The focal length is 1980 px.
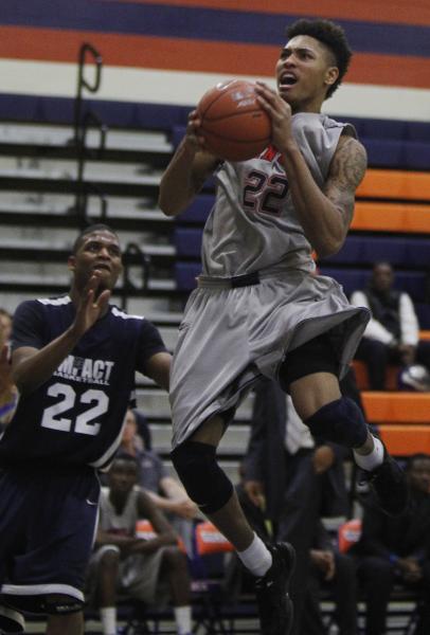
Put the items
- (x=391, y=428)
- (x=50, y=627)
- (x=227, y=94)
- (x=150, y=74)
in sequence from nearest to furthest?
(x=227, y=94)
(x=50, y=627)
(x=391, y=428)
(x=150, y=74)

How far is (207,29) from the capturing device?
1886 centimetres

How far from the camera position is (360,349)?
14860 mm

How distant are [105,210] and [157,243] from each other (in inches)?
88.1

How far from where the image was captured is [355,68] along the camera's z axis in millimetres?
19169

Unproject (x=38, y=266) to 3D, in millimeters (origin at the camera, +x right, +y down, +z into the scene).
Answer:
(-1451, -423, 16314)

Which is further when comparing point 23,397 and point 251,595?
point 251,595

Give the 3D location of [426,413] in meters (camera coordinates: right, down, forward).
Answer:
(1.61, 0.73, 15.08)

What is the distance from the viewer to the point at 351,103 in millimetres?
19001

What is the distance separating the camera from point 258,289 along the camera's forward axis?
643 centimetres

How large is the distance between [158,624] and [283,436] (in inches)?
66.6

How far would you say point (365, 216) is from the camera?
17.5m

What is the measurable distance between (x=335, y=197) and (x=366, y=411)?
8750 millimetres

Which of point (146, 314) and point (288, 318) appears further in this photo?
point (146, 314)

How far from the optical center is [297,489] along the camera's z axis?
415 inches

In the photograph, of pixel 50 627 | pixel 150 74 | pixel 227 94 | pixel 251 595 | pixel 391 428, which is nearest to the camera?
pixel 227 94

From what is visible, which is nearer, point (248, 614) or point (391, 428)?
point (248, 614)

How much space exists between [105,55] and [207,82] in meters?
0.98

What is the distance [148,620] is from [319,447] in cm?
179

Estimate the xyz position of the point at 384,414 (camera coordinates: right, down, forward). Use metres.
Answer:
(1.27, 0.72, 14.83)

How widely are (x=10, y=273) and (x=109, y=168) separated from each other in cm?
169

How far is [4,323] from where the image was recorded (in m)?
11.7

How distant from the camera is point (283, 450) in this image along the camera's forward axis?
419 inches
